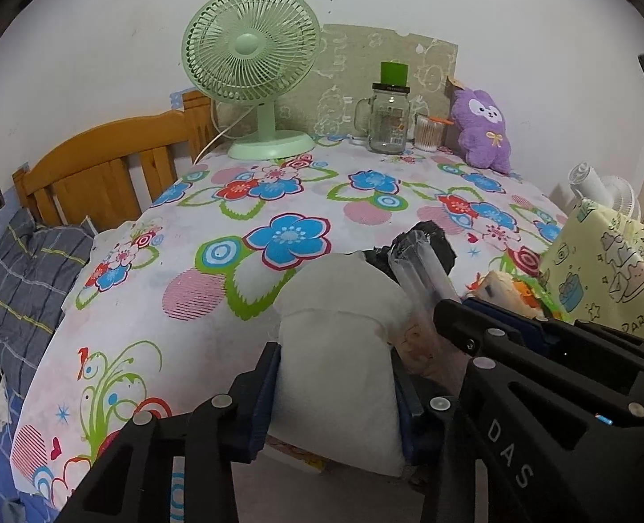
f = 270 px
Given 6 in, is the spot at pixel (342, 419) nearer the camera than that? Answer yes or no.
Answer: yes
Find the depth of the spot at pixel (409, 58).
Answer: 480 mm
